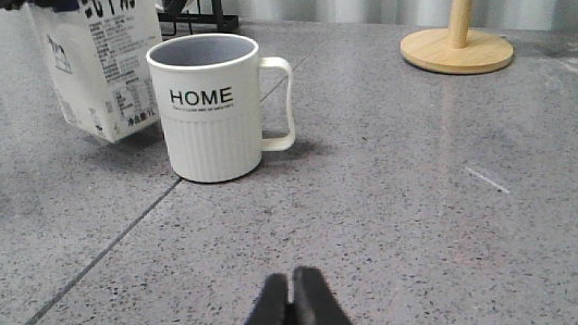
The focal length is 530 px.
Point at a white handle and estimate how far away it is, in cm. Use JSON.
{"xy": [271, 144], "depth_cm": 44.0}
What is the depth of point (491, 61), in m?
0.590
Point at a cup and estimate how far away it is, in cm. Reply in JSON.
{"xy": [206, 80], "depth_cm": 37.0}
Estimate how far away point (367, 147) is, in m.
0.457
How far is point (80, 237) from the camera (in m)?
0.366
